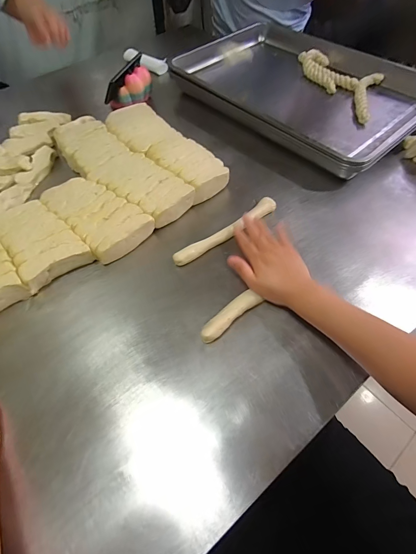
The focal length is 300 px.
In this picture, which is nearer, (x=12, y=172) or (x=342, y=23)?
(x=12, y=172)

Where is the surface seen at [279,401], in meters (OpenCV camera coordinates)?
(0.093, 0.161, 0.383)

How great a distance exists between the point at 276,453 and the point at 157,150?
55.3 centimetres

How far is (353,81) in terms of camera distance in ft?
2.381

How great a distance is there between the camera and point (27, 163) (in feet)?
2.064

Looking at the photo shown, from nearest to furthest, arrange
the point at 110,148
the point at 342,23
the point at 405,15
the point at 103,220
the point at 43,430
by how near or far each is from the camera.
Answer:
the point at 43,430
the point at 103,220
the point at 110,148
the point at 405,15
the point at 342,23

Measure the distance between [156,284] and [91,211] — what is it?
17.6 cm

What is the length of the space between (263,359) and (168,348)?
0.444 ft

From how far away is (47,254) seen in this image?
47.8 centimetres

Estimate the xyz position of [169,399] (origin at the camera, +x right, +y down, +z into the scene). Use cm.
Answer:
(-5.0, 16.0, 38.9)

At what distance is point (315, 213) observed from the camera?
558mm

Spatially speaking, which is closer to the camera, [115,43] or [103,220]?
[103,220]

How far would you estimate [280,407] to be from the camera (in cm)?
38.0

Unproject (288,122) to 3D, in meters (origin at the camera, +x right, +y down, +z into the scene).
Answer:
(0.215, -0.413, 0.793)

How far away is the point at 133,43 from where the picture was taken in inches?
59.29

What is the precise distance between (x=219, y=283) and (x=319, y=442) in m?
0.305

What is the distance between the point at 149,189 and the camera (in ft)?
1.778

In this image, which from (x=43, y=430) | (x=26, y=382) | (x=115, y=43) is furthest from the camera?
(x=115, y=43)

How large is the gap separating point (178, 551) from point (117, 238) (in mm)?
416

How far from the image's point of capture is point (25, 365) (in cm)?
42.7

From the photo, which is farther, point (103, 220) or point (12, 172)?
point (12, 172)

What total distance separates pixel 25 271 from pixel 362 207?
59.9 cm

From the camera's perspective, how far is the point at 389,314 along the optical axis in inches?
18.59
